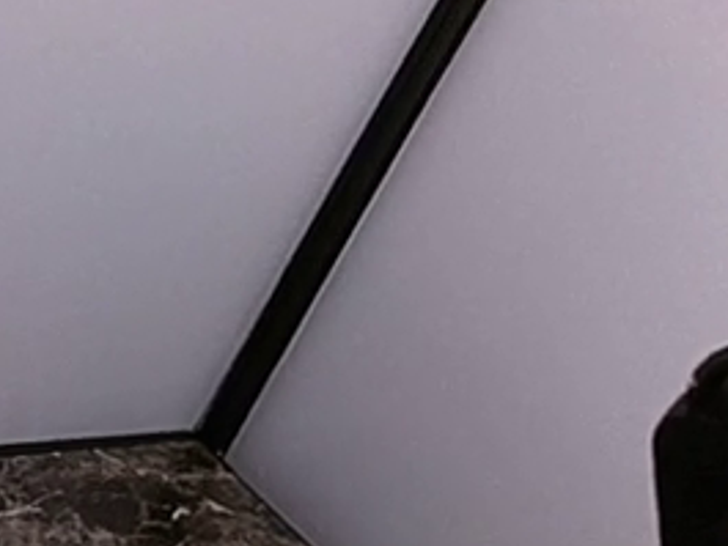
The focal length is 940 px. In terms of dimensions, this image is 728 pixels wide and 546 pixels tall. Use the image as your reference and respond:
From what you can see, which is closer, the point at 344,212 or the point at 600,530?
the point at 600,530

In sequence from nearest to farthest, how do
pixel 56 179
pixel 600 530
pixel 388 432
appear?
pixel 56 179
pixel 600 530
pixel 388 432

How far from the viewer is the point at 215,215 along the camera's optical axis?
82.4 centimetres

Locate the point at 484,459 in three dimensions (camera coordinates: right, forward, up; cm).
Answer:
(11.1, 84.4, -16.9)

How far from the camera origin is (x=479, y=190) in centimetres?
87.6

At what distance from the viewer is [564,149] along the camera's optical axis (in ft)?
2.731

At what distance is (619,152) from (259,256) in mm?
350

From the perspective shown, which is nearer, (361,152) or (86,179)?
(86,179)

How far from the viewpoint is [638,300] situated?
78.3cm

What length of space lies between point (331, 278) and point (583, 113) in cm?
30.3

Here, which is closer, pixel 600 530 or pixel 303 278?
pixel 600 530

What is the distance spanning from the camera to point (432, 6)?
89.3 centimetres

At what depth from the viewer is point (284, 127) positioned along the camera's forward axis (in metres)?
0.830

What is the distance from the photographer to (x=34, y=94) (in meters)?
0.608

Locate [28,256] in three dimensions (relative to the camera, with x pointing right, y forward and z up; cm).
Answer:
(-25.0, 67.9, 1.7)

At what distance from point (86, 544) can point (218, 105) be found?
361 millimetres

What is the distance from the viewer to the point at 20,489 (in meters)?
0.678

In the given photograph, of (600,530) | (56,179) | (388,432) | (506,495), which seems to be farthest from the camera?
(388,432)

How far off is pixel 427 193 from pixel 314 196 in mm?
109

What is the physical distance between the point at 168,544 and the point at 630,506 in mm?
389

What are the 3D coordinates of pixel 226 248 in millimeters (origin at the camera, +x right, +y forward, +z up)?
(-125, 859, 23)

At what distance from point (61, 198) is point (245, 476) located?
425mm

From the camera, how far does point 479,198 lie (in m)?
0.875
